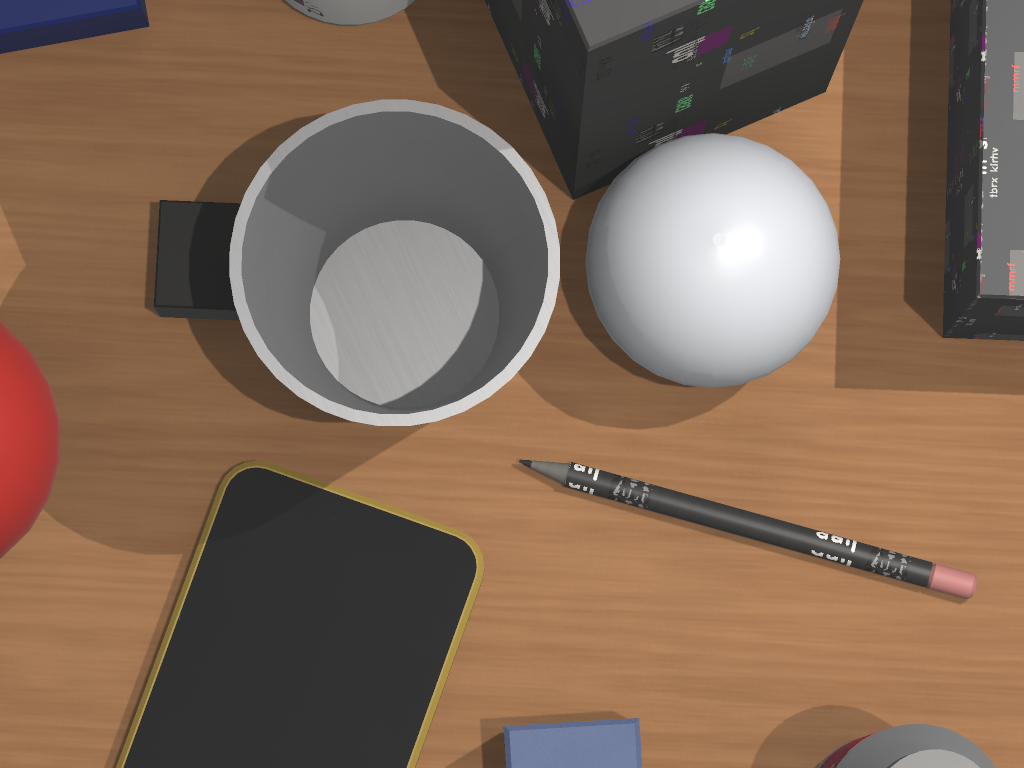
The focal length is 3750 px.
1. Find the depth of the block at pixel column 194, row 260. Tell me briefly.
Estimated at 999 mm.
2. What's the range from the camera to the pen at pixel column 759, row 527? Tell me briefly.
About 1003 mm.
3. Quick one: depth of the surface at column 79, row 640? Tell me briefly.
I'd estimate 1006 mm.
4. distance camera the ball at pixel column 712, row 260
Tell me briefly.
The depth is 952 mm.
5. Along the viewing direction, how far away is the cup at pixel column 394, row 262? Tell me briefly.
Estimated at 1015 mm.
